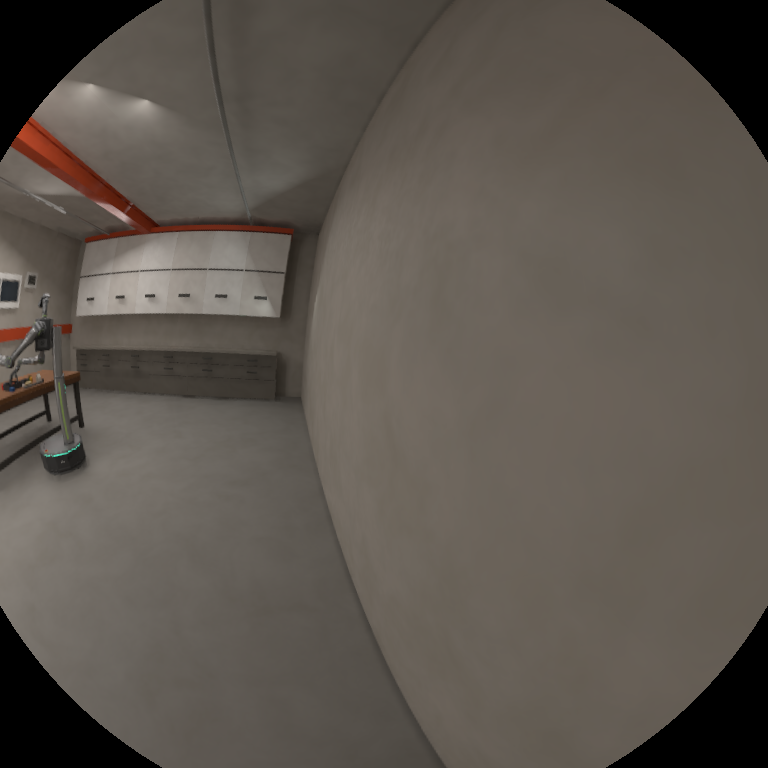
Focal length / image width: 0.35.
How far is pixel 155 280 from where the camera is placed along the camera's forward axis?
3473mm

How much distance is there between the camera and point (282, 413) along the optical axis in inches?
167.12

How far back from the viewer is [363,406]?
118.7 cm

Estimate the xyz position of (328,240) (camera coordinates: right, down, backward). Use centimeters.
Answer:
(-70.9, -183.3, -302.7)

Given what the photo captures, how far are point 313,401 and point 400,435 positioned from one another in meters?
2.487

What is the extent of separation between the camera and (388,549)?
2.773 ft

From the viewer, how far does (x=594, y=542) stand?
0.227m

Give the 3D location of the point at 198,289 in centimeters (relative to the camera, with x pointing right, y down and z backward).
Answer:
(-340.2, -173.3, -386.7)

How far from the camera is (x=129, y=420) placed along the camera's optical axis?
2646mm

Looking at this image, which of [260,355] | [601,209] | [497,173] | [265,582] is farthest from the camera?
[260,355]

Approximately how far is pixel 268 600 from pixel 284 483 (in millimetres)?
1303

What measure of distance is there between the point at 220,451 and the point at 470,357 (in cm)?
302.1

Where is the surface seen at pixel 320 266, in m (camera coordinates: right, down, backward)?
(-0.934, -1.728, -3.597)

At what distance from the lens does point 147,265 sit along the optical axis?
332.5 cm

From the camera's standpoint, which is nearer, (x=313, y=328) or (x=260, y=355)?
(x=313, y=328)

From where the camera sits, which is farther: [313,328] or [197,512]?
[313,328]

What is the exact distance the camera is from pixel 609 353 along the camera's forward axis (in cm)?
24.6

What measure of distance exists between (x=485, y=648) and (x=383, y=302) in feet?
3.693

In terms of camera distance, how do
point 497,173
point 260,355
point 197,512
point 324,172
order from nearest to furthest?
point 497,173 < point 197,512 < point 324,172 < point 260,355

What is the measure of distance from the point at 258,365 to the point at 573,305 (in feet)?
16.505

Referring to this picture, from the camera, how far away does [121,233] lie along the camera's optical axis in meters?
2.842

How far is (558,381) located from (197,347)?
559.6 centimetres

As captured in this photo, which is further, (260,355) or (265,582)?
(260,355)
